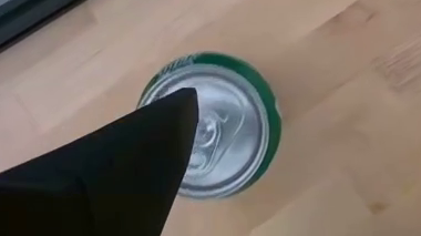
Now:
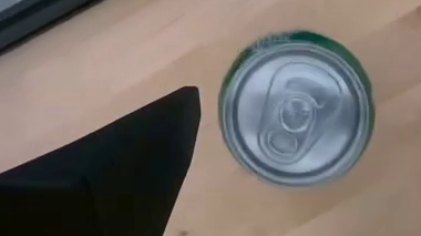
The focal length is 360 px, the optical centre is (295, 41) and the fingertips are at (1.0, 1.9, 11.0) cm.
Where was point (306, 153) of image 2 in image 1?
[215, 165]
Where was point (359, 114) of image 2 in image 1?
[261, 124]
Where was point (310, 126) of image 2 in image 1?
[216, 140]
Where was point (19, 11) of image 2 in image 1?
out of view
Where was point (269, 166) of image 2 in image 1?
[183, 182]
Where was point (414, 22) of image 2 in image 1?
[334, 29]
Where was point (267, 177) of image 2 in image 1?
[182, 193]
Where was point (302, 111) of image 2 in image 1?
[208, 127]
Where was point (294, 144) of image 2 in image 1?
[203, 159]
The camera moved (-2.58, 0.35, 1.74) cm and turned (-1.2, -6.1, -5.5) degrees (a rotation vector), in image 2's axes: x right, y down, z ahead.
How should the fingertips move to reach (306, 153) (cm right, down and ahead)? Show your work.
Match in image 1: (215, 165)
Lens distortion: small
Corrected for the turn = (215, 165) rotated by (1.2, 6.1, 5.5) degrees = (244, 148)
Disparity in x = 244 − 306 = -62 px
Pixels from centre = 244 − 295 = -51 px
Depth = (focal length × move right − pixels from centre × move ahead) ÷ disparity = (360 × (-2.58) − (-51) × 1.74) ÷ (-62) = (-928.8 − (-88.74)) ÷ (-62) = -840.06 ÷ (-62) = 13.5 cm
Right of the camera = (x − centre x) × depth ÷ focal length = (306 − 295) × 13.5 ÷ 360 = 0.4 cm
Down from the camera = (y − centre y) × depth ÷ focal length = (153 − 41) × 13.5 ÷ 360 = 4.2 cm
Offset = (right, down, depth) − fingertips = (0.4, 4.2, 13.5) − (1.0, 1.9, 11.0) = (-0.6, 2.3, 2.5) cm
If I closed now, would that point be between the fingertips? no
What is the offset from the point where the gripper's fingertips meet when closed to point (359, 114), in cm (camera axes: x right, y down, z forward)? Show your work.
Match in image 1: (261, 124)
Lens distortion: small
Corrected for the turn = (261, 124) rotated by (1.2, 6.1, 5.5) degrees = (292, 114)
Disparity in x = 292 − 359 = -67 px
Pixels from centre = 292 − 295 = -3 px
Depth = (focal length × move right − pixels from centre × move ahead) ÷ disparity = (360 × (-2.58) − (-3) × 1.74) ÷ (-67) = (-928.8 − (-5.22)) ÷ (-67) = -923.58 ÷ (-67) = 13.8 cm
Right of the camera = (x − centre x) × depth ÷ focal length = (359 − 295) × 13.8 ÷ 360 = 2.5 cm
Down from the camera = (y − centre y) × depth ÷ focal length = (114 − 41) × 13.8 ÷ 360 = 2.8 cm
Offset = (right, down, depth) − fingertips = (2.5, 2.8, 13.8) − (1.0, 1.9, 11.0) = (1.5, 0.9, 2.8) cm
If I closed now, would that point be between the fingertips? no
